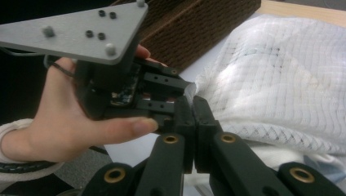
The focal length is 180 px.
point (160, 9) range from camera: 55.2 cm
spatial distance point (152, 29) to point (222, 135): 52.4 cm
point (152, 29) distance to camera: 53.8 cm
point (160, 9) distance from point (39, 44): 52.4 cm
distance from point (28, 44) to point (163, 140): 8.7 cm
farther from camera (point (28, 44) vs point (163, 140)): Point (28, 44)
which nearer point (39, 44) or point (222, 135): Point (222, 135)
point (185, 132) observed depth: 7.8 cm
